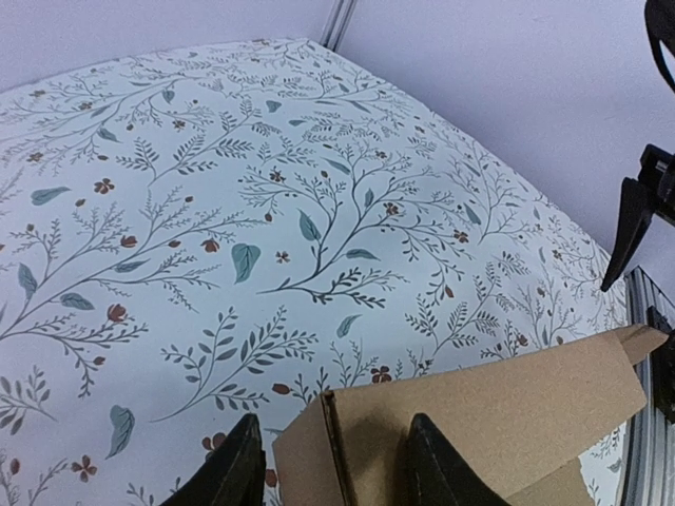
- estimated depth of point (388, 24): 58 cm
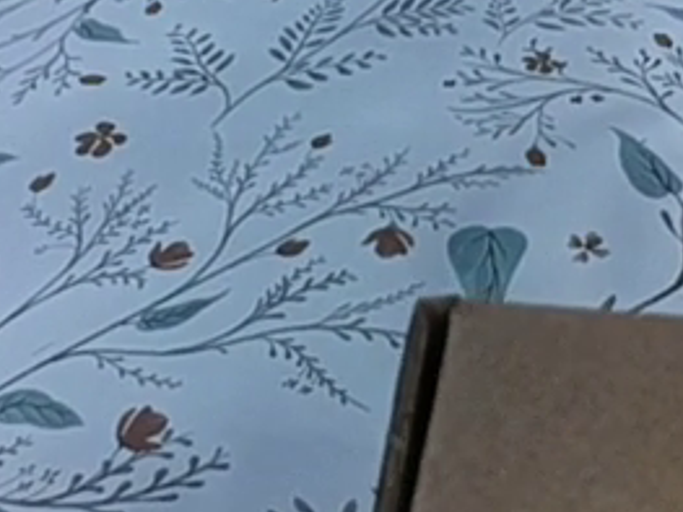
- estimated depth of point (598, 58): 28 cm
